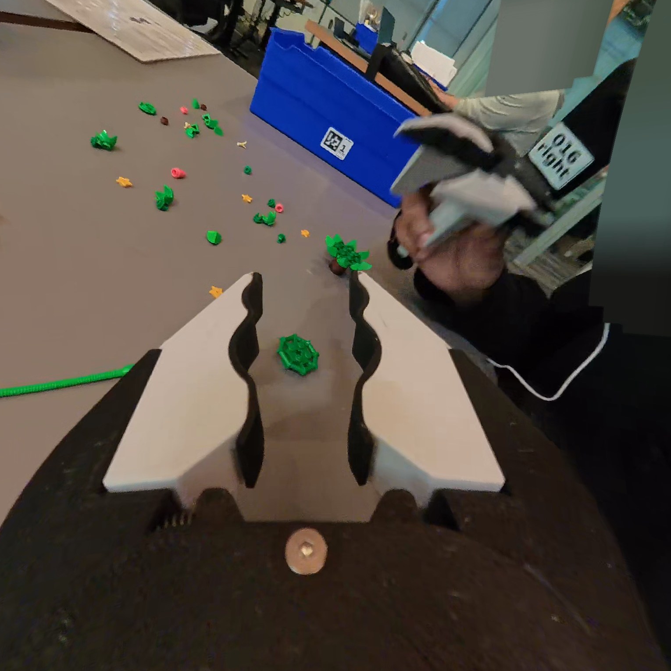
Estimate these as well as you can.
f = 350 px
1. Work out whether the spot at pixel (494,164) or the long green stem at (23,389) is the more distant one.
spot at pixel (494,164)
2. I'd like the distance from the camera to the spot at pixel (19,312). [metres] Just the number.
0.153
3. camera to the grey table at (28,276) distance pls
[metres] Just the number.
0.165
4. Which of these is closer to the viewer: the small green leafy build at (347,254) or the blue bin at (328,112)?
small green leafy build
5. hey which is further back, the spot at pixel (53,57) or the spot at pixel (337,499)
spot at pixel (53,57)
